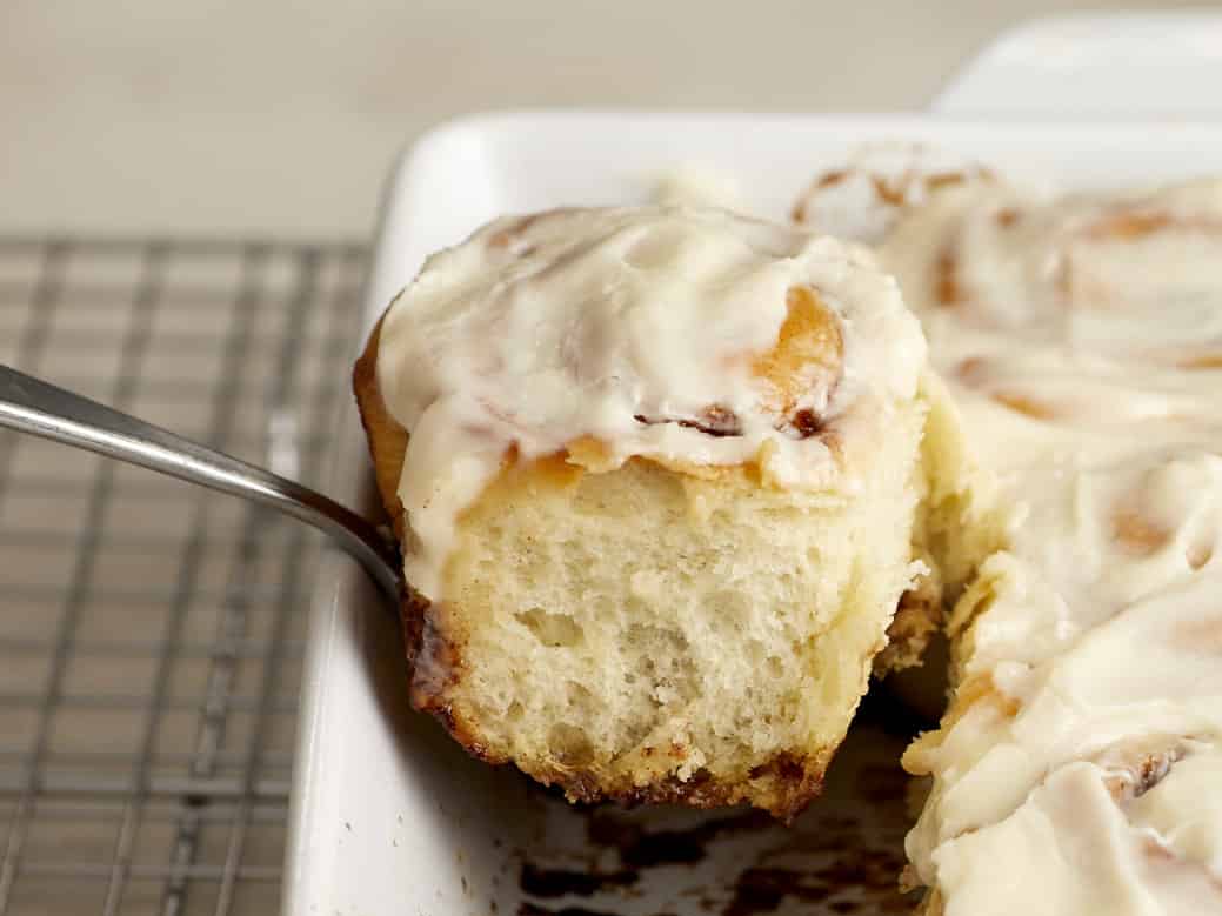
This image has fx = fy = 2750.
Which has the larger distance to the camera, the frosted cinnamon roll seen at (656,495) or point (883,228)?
point (883,228)

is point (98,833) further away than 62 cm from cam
No.

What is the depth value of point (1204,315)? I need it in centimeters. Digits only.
43.7

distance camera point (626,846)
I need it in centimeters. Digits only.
42.3

